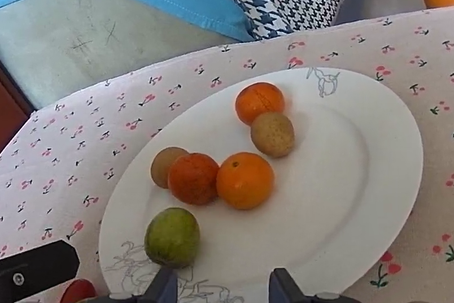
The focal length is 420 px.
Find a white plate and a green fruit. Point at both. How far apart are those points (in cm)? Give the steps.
White plate: at (342, 200), depth ≈ 21.1 cm
Green fruit: at (173, 233), depth ≈ 21.9 cm
Gap in the image plane ≈ 9.0 cm
Depth gap = 21.9 - 21.1 = 0.8 cm
Straight-line distance = sqrt(gap in the image plane^2 + depth gap^2) = sqrt(9.0^2 + 0.8^2) = 9.0 cm
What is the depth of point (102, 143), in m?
0.380
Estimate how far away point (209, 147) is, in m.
0.293
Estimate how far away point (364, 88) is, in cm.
24.9
